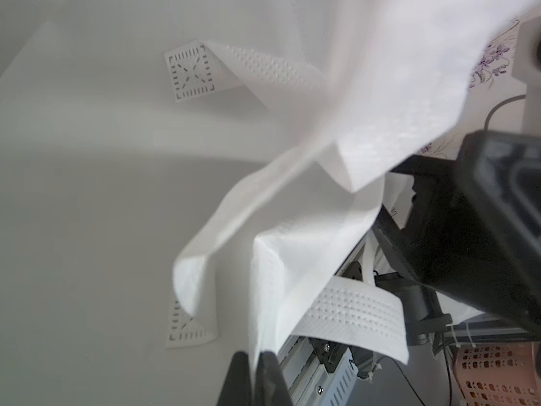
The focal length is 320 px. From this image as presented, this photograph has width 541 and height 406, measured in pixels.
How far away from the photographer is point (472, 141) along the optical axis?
72mm

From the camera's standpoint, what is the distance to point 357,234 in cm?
10.4

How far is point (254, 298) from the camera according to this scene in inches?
3.58

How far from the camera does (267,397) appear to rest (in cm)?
7.7

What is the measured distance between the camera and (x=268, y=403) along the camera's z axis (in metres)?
0.07

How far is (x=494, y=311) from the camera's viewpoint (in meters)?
0.14

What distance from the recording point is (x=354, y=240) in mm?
104

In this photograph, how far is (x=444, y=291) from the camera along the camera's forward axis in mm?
159
